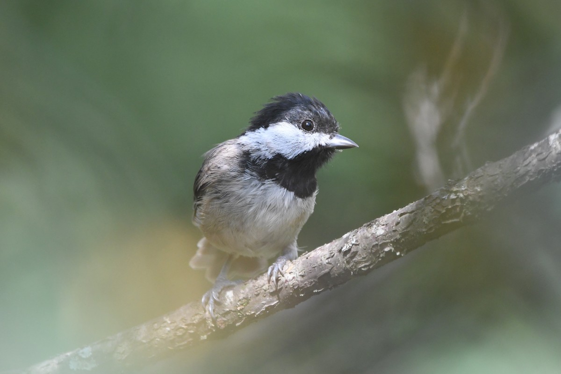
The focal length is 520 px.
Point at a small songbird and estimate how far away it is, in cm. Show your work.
Position in the image: (261, 190)
Edge pixels: (202, 303), (312, 98)
Apparent size = sqrt((312 - 202)^2 + (303 - 98)^2) = 233 px
Real size: about 9.0 cm
Depth = focal length * real size / apparent size = 520 * 9.0 / 233 = 20.1 cm
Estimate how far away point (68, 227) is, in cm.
15.2
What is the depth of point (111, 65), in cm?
15.3
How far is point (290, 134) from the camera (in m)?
0.202
